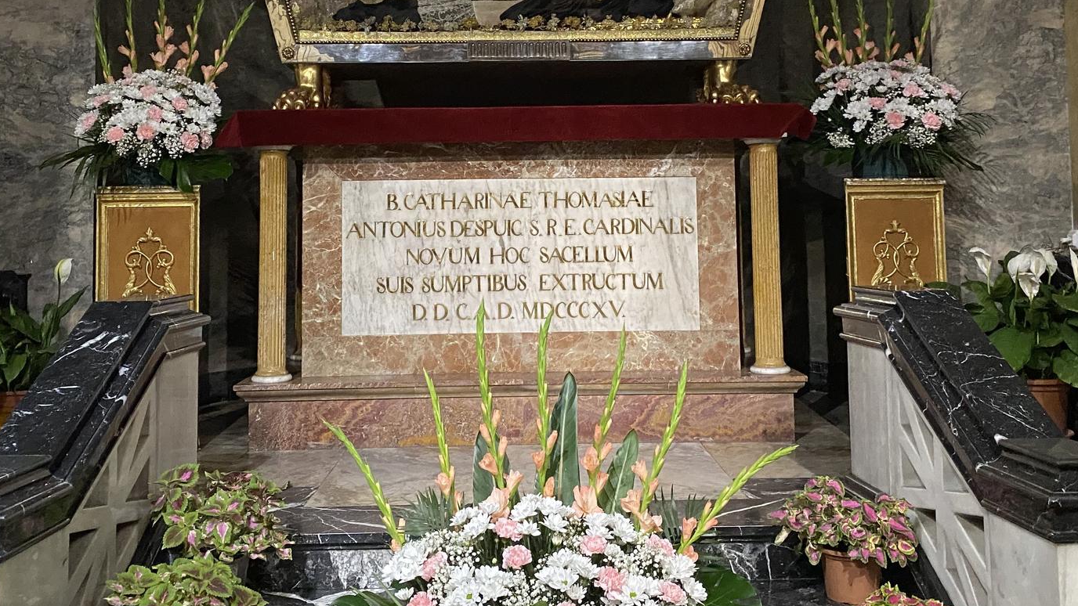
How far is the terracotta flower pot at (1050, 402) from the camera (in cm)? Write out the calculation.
Endpoints: (1027, 379), (1066, 431)
True size ≈ 30.3 cm
Apparent size = sqrt((1066 - 1027)^2 + (431 - 379)^2) = 65 px
Focal length ≈ 1170 px
Distance from the camera = focal length * true size / apparent size = 1170 * 30.3 / 65 = 545.4 cm
